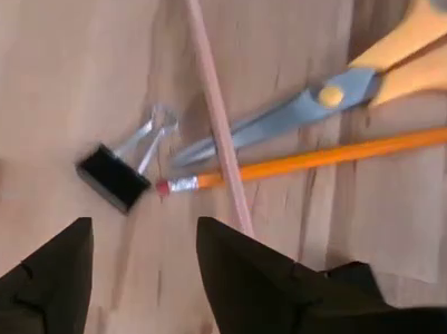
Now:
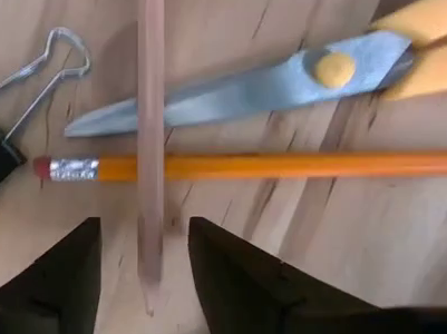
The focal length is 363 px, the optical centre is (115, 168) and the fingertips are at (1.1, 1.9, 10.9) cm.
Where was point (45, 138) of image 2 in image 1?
[158, 170]
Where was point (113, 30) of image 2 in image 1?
[187, 101]
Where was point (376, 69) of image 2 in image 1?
[357, 91]
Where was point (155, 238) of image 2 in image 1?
[246, 220]
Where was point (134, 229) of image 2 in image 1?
[228, 217]
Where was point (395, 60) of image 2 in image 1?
[367, 83]
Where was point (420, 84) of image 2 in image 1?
[389, 94]
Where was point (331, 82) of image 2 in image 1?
[331, 104]
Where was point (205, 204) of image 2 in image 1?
[271, 193]
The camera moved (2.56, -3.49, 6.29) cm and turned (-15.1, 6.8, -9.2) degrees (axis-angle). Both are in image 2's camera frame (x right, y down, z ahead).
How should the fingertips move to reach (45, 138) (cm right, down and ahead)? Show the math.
Match in image 1: (158, 170)
Lens distortion: small
With the camera's turn undone = (158, 170) rotated by (15.1, -6.8, 9.2) degrees = (122, 76)
Shift in x = 122 - 45 = 77 px
Pixels from centre = 122 - 115 = 7 px
Depth = (focal length × move right - pixels from centre × move ahead) / shift = (363 × 2.56 - 7 × 6.29) / 77 = (929.28 - 44.03) / 77 = 885.25 / 77 = 11.5 cm
Right of the camera = (x - centre x) × depth / focal length = (45 - 115) × 11.5 / 363 = -2.2 cm
Down from the camera = (y - centre y) × depth / focal length = (138 - 168) × 11.5 / 363 = -1.0 cm
From the fingertips = (right, down, depth) - fingertips = (-2.2, -1.0, 11.5) - (1.1, 1.9, 10.9) = (-3.3, -2.9, 0.6) cm
Between the fingers? no
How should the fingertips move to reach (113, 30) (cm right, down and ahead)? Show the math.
Match in image 1: (187, 101)
Lens distortion: small
With the camera's turn undone = (187, 101) rotated by (15.1, -6.8, 9.2) degrees = (166, 7)
Shift in x = 166 - 113 = 53 px
Pixels from centre = 166 - 115 = 51 px
Depth = (focal length × move right - pixels from centre × move ahead) / shift = (363 × 2.56 - 51 × 6.29) / 53 = (929.28 - 320.79) / 53 = 608.49 / 53 = 11.5 cm
Right of the camera = (x - centre x) × depth / focal length = (113 - 115) × 11.5 / 363 = -0.1 cm
Down from the camera = (y - centre y) × depth / focal length = (30 - 168) × 11.5 / 363 = -4.4 cm
From the fingertips = (right, down, depth) - fingertips = (-0.1, -4.4, 11.5) - (1.1, 1.9, 10.9) = (-1.2, -6.3, 0.6) cm
Between the fingers? no
